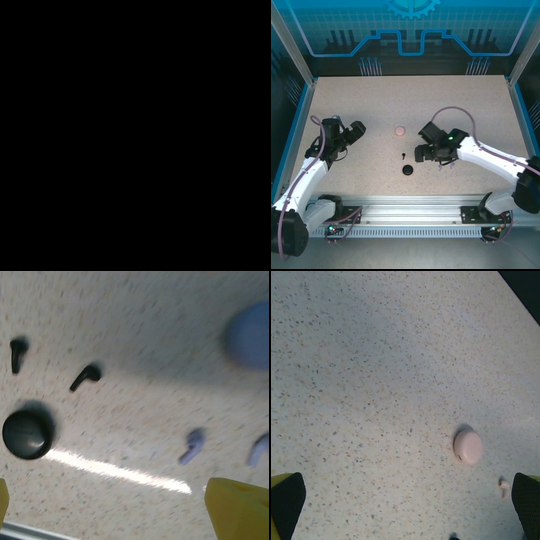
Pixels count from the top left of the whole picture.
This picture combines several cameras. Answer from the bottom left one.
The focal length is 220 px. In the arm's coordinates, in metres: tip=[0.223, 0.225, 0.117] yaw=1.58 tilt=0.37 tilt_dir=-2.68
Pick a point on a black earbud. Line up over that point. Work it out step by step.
Black earbud: at (18, 354)
Spot straight below the gripper: (125, 431)
Error right in the image: about -0.095 m
Error up in the image: about 0.070 m
Image right, in the arm's axes = (cos(yaw), sin(yaw)) = (cos(1.58), sin(1.58)) = (-0.009, 1.000)
Image up, in the arm's axes = (-sin(yaw), cos(yaw)) = (-1.000, -0.009)
Move = error right * image right + error up * image up = -0.095 * (-0.009, 1.000) + 0.070 * (-1.000, -0.009) = (-0.069, -0.096) m
Target = tip + move = (0.223, 0.225) + (-0.069, -0.096) = (0.154, 0.129) m
Length of the move = sqrt((-0.069)^2 + (-0.096)^2) = 0.118 m
Lined up to begin with (within 0.02 m)? 0.118 >= 0.02, so no
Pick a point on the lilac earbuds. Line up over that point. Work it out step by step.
Lilac earbuds: at (192, 446)
Spot straight below the gripper: (125, 431)
Error right in the image: about 0.058 m
Error up in the image: about -0.012 m
Image right, in the arm's axes = (cos(yaw), sin(yaw)) = (cos(1.58), sin(1.58)) = (-0.009, 1.000)
Image up, in the arm's axes = (-sin(yaw), cos(yaw)) = (-1.000, -0.009)
Move = error right * image right + error up * image up = 0.058 * (-0.009, 1.000) + (-0.012) * (-1.000, -0.009) = (0.011, 0.058) m
Target = tip + move = (0.223, 0.225) + (0.011, 0.058) = (0.234, 0.283) m
Length of the move = sqrt(0.011^2 + 0.058^2) = 0.059 m
Lined up to begin with (within 0.02 m)? 0.059 >= 0.02, so no
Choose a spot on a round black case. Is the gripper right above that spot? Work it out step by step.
Round black case: at (28, 433)
Spot straight below the gripper: (125, 431)
Error right in the image: about -0.086 m
Error up in the image: about -0.001 m
Image right, in the arm's axes = (cos(yaw), sin(yaw)) = (cos(1.58), sin(1.58)) = (-0.009, 1.000)
Image up, in the arm's axes = (-sin(yaw), cos(yaw)) = (-1.000, -0.009)
Move = error right * image right + error up * image up = -0.086 * (-0.009, 1.000) + (-0.001) * (-1.000, -0.009) = (0.002, -0.086) m
Target = tip + move = (0.223, 0.225) + (0.002, -0.086) = (0.225, 0.139) m
Length of the move = sqrt(0.002^2 + (-0.086)^2) = 0.086 m
Lined up (within 0.02 m)? 0.086 >= 0.02, so no
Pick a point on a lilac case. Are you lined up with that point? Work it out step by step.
Lilac case: at (259, 333)
Spot straight below the gripper: (125, 431)
Error right in the image: about 0.095 m
Error up in the image: about 0.077 m
Image right, in the arm's axes = (cos(yaw), sin(yaw)) = (cos(1.58), sin(1.58)) = (-0.009, 1.000)
Image up, in the arm's axes = (-sin(yaw), cos(yaw)) = (-1.000, -0.009)
Move = error right * image right + error up * image up = 0.095 * (-0.009, 1.000) + 0.077 * (-1.000, -0.009) = (-0.078, 0.094) m
Target = tip + move = (0.223, 0.225) + (-0.078, 0.094) = (0.145, 0.319) m
Length of the move = sqrt((-0.078)^2 + 0.094^2) = 0.122 m
Lined up (within 0.02 m)? 0.122 >= 0.02, so no
